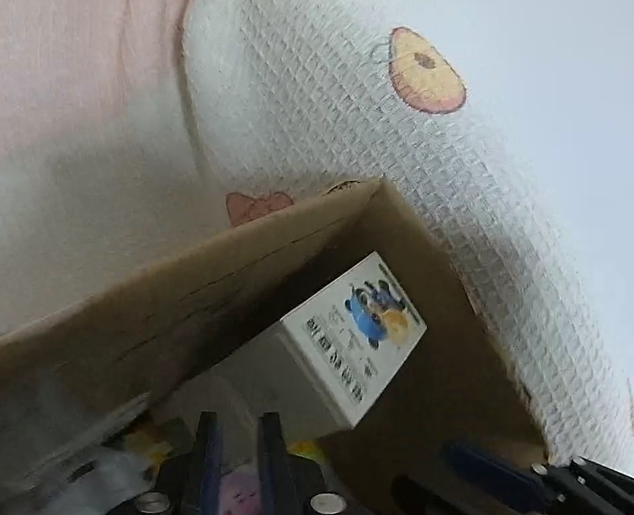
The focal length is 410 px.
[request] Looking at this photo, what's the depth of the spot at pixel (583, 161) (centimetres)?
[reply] That's 26.2 cm.
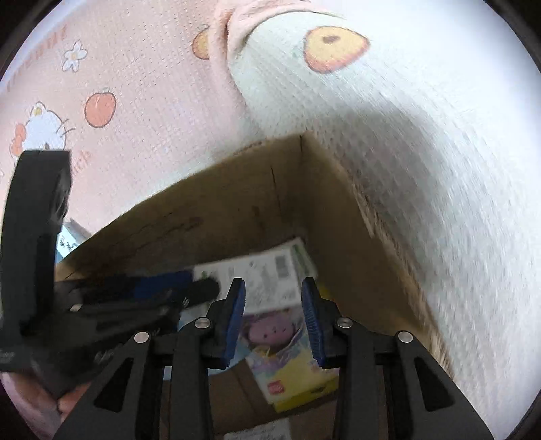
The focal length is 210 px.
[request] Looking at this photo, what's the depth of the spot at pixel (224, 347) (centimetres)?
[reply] That's 6.8 cm.
